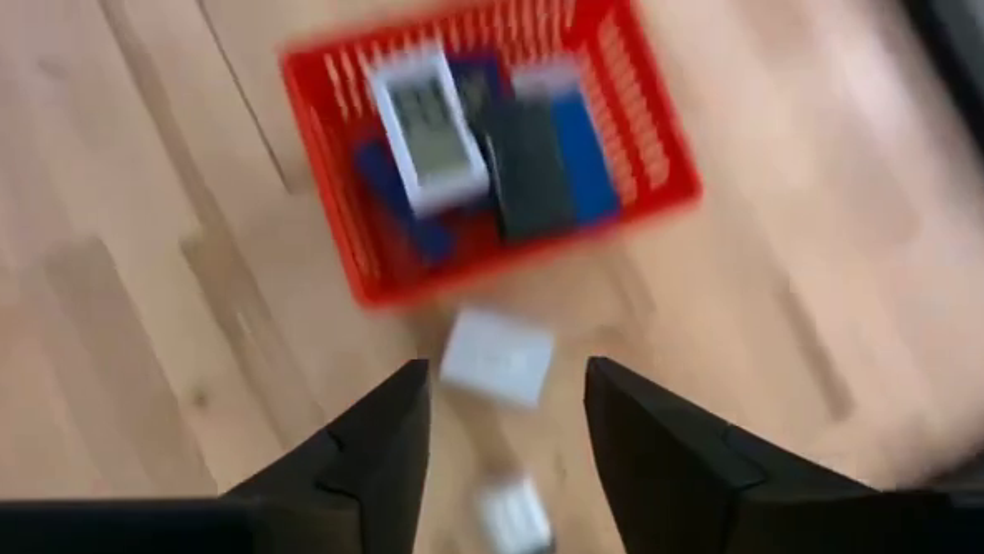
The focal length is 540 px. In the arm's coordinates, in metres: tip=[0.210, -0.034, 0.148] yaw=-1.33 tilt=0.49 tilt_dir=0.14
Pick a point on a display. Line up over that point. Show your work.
Display: pixel (429, 123)
Where the gripper would land: (474, 375)
Error right in the image ≈ -0.021 m
Error up in the image ≈ 0.107 m
Image right, in the arm's axes = (cos(yaw), sin(yaw)) = (cos(-1.33), sin(-1.33)) = (0.238, -0.971)
Image up, in the arm's axes = (-sin(yaw), cos(yaw)) = (0.971, 0.238)
Move = error right * image right + error up * image up = -0.021 * (0.238, -0.971) + 0.107 * (0.971, 0.238) = (0.099, 0.046) m
Target = tip + move = (0.210, -0.034) + (0.099, 0.046) = (0.309, 0.012) m
Distance to move = sqrt(0.099^2 + 0.046^2) = 0.109 m
Lined up before moving (within 0.02 m)? 0.109 >= 0.02, so no
